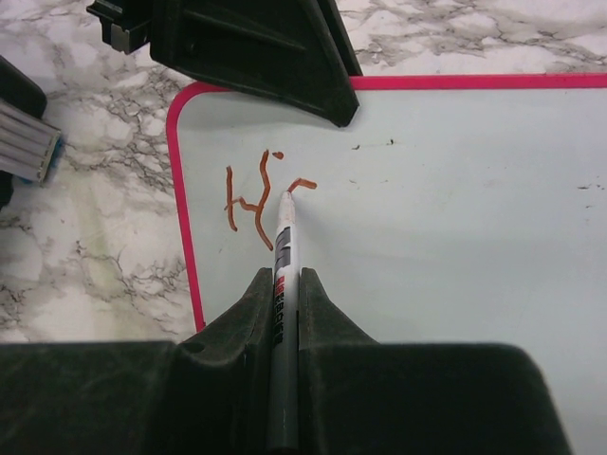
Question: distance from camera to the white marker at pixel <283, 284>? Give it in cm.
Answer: 12.4 centimetres

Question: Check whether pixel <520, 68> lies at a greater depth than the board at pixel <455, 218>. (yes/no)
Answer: yes

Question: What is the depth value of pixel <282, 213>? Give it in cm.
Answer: 17.7 centimetres

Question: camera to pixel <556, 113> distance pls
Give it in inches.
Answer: 6.0 inches

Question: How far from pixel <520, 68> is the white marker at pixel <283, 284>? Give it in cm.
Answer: 35.8 centimetres

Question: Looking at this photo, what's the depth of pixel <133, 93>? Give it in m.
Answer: 0.423 metres

